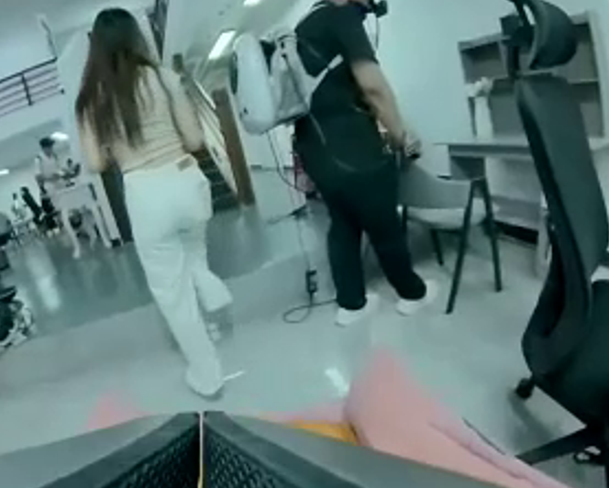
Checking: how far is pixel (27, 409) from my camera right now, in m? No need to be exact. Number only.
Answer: 1.24
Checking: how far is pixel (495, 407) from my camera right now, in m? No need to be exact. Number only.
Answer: 1.10
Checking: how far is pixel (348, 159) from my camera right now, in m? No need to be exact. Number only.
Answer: 1.34
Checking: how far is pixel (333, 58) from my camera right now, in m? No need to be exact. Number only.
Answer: 1.21
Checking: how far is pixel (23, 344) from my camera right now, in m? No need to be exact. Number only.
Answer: 1.36
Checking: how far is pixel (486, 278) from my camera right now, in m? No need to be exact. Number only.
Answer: 1.90
